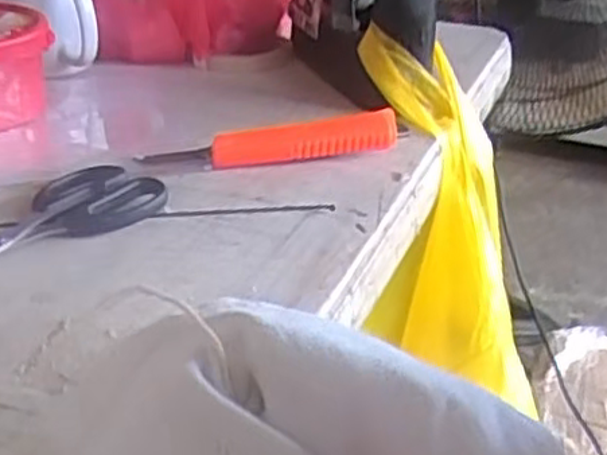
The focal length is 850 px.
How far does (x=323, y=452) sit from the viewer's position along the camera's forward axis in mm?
216

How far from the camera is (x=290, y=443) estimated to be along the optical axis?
0.210m

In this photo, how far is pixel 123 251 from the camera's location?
1.447 feet

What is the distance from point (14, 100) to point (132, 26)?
0.573 feet

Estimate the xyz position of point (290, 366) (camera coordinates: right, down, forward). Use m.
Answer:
(-0.004, 0.037, 0.224)

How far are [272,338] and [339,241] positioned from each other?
237mm

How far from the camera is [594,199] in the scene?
2.246 m

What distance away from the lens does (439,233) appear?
62.5cm

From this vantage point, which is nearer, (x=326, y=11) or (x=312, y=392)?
(x=312, y=392)

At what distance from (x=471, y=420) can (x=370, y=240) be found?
0.843 ft

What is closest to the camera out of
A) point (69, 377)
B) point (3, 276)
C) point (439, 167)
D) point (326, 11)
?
point (69, 377)

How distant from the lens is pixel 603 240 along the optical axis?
2116 mm

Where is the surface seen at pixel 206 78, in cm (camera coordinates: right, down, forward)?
(-8.0, -12.2, 70.3)

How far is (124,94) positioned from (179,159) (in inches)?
5.68

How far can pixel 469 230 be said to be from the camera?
0.628 meters

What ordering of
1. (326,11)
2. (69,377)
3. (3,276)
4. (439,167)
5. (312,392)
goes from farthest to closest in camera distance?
(326,11) → (439,167) → (3,276) → (69,377) → (312,392)

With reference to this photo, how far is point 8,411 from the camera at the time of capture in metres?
0.327

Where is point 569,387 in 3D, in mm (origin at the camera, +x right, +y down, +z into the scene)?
(362, 217, 1165)

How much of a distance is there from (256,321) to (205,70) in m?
0.513

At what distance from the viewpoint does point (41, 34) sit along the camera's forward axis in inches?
22.80

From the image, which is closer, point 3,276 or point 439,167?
point 3,276

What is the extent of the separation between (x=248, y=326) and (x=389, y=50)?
41.6 cm
